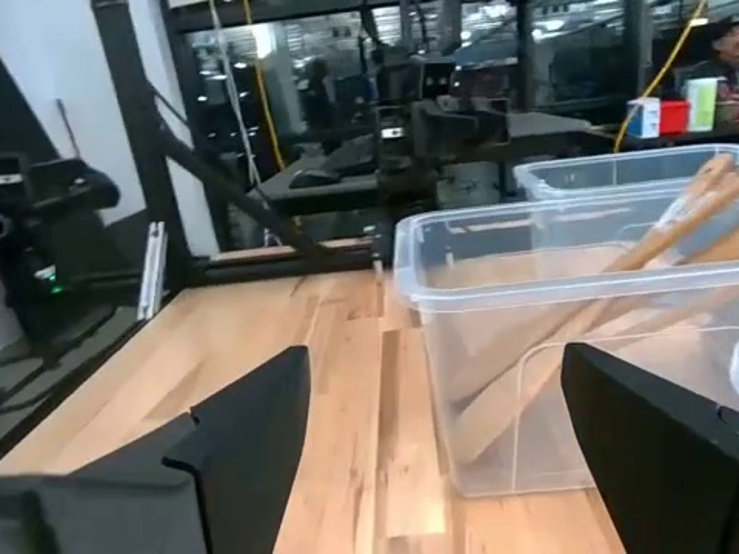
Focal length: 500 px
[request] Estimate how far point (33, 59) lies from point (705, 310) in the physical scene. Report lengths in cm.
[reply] Just about 379.4 cm.
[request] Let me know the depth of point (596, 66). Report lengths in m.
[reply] Point (596, 66) sits about 3.541 m away.
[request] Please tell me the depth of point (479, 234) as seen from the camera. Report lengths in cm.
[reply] About 41.2 cm.
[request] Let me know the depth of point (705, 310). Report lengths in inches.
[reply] 9.4 in.
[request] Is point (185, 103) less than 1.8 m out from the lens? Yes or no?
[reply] no
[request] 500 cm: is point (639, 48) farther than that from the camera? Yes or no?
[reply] no
